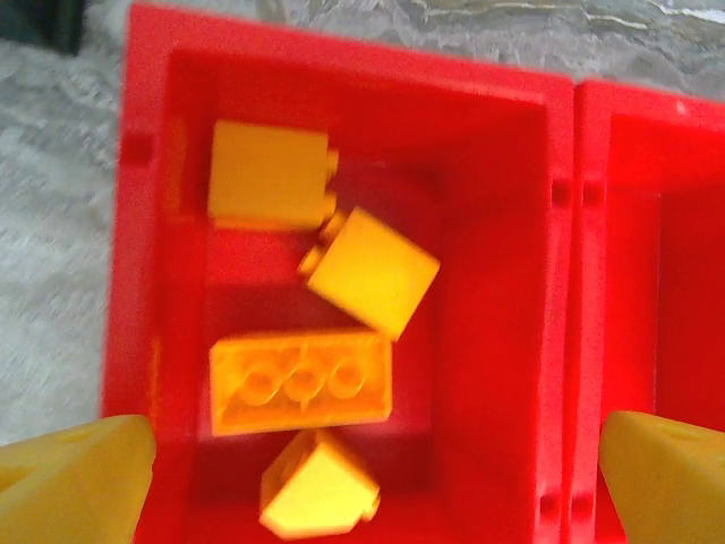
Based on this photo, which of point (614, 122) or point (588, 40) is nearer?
point (614, 122)

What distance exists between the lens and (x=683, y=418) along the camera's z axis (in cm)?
20.9

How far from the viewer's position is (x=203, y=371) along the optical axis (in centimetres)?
17.3

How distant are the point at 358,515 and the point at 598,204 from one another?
0.130 meters

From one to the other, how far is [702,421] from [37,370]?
0.280 metres

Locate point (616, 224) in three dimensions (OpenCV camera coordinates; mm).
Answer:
(123, -24, 219)

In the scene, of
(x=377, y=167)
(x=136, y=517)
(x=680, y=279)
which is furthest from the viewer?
(x=680, y=279)

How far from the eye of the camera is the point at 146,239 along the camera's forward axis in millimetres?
101

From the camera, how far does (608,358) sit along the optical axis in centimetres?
21.7

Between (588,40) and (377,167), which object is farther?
(588,40)

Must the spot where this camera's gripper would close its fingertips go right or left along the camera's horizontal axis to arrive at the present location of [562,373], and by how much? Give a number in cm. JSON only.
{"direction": "right", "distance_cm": 5.3}

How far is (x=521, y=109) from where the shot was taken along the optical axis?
129mm

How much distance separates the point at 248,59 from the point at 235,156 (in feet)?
0.145

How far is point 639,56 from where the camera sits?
22.7 centimetres

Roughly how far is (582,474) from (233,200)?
0.442ft

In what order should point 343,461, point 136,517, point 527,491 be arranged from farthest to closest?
1. point 343,461
2. point 527,491
3. point 136,517

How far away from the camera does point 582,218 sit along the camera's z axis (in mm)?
126

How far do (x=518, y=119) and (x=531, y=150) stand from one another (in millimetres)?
11

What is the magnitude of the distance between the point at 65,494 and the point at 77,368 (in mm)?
118

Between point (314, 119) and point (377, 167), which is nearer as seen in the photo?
point (314, 119)

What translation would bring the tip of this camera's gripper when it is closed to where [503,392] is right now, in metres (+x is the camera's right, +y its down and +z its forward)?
(0.042, 0.003, 0.049)

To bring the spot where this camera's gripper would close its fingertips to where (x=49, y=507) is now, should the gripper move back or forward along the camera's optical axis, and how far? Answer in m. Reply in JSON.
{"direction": "back", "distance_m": 0.028}

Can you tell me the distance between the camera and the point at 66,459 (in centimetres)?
7.0

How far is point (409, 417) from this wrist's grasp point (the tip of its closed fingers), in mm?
106

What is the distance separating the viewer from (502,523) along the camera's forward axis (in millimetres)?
138

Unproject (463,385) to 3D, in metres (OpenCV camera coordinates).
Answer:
(0.036, 0.043, 0.168)

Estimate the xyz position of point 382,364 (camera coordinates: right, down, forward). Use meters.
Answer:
(0.005, 0.034, 0.167)
